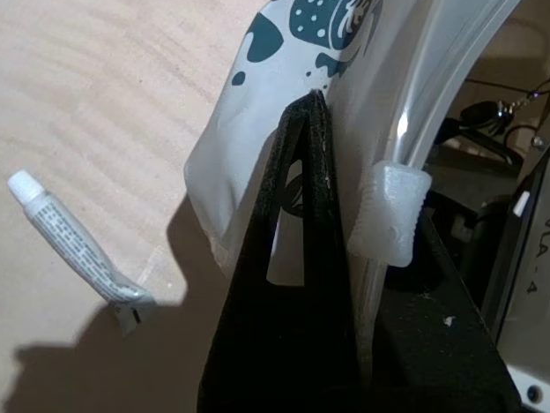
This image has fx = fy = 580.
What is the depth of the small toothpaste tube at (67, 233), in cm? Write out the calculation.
Physical size ≈ 7.0 cm
Endpoints: (15, 173), (137, 312)
Size in pixels = √((137 - 15)² + (312 - 173)²) = 185 px
Distance from the camera = focal length · physical size / size in pixels = 580 · 7.0 / 185 = 21.9 cm
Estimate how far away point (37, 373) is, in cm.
20.6
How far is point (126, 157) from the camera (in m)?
0.235
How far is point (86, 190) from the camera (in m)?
0.228
